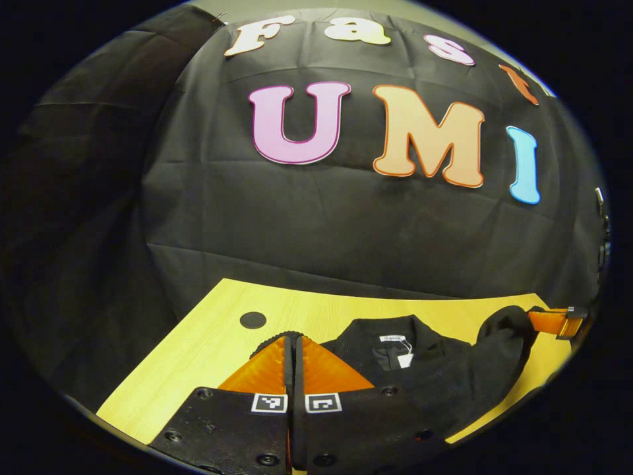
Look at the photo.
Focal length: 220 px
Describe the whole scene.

A wide, round fisheye view shows a pale wooden table in front of a black cloth backdrop with colourful letters spelling "Fast UMI". A dark garment with a collar lies on the table, and a black and orange gripper with two small square markers reaches in from the bottom. Part of another orange and black device is at the right, by the garment's sleeve.

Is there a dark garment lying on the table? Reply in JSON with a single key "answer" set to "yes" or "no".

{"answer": "yes"}

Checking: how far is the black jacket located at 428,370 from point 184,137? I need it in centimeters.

91.5 cm

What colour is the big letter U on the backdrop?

The letter U is pinkish purple with a darker purple outline.

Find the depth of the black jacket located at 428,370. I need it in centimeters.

22.8 cm

